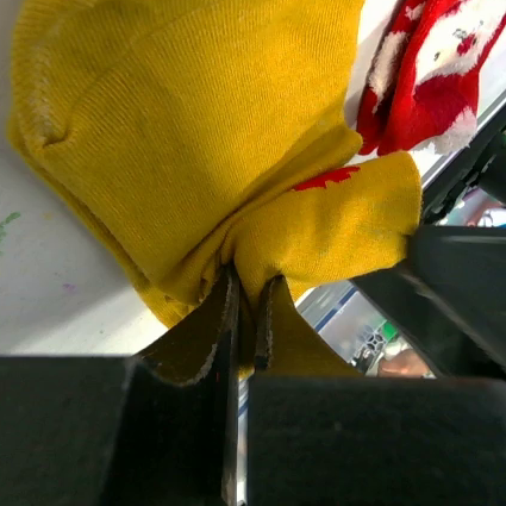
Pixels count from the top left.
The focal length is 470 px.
Operator: Is the yellow fabric @ (183, 62) offset to the left relative to the end effector? Yes or no?
Robot: Yes
Operator: Someone wants to drag the red sock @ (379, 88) to the yellow fabric @ (183, 62). Do they drag it right or left in the picture?
Robot: left
Operator: The red sock stays put while the yellow fabric @ (183, 62) is moved to it. Is that move closer to the camera or farther from the camera?
Robot: farther
